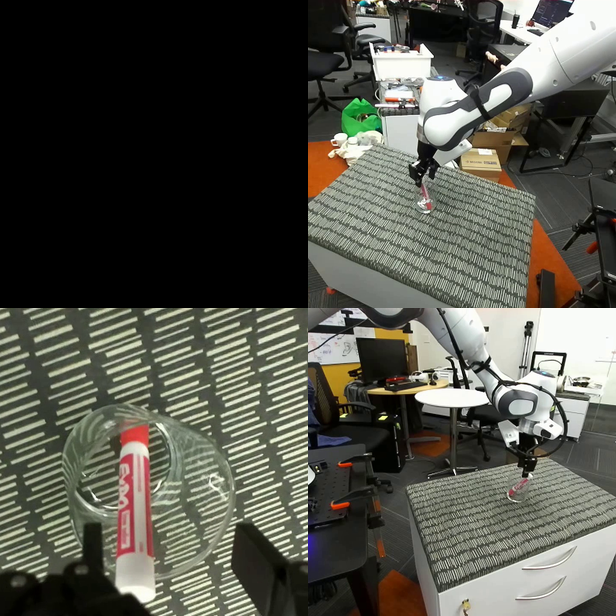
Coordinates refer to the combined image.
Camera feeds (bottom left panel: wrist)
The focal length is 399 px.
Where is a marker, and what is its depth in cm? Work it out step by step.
Pixel: (135, 505)
Edges: (118, 514), (151, 513)
Span in pixels = sqrt((151 - 118)^2 + (514 - 513)^2) = 33 px
Actual span: about 1.7 cm
Distance from the camera = focal length * actual span / span in pixels = 399 * 1.7 / 33 = 20.6 cm
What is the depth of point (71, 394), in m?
0.251
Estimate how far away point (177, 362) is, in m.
0.254
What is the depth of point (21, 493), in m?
0.265
